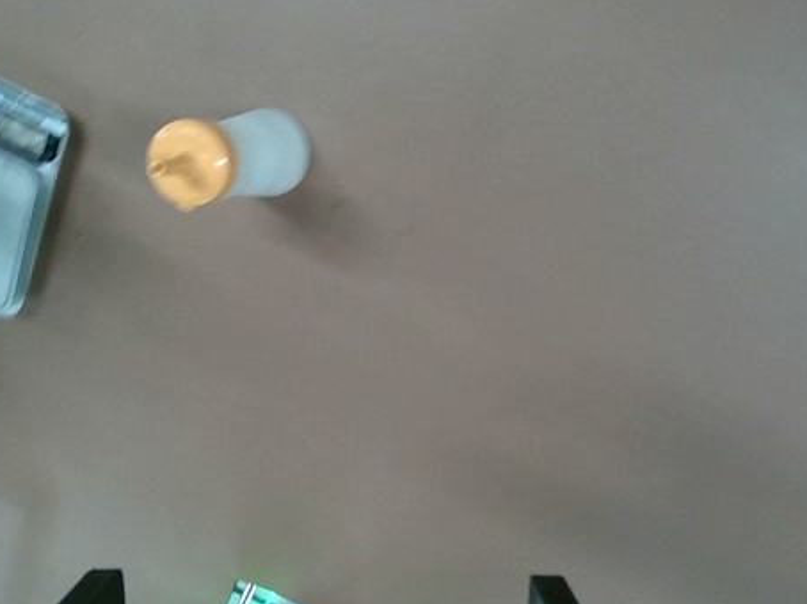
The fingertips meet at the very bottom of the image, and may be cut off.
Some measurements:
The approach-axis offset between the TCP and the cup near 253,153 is 31.3 centimetres.
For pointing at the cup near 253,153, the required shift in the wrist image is up.
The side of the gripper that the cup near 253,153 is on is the left.
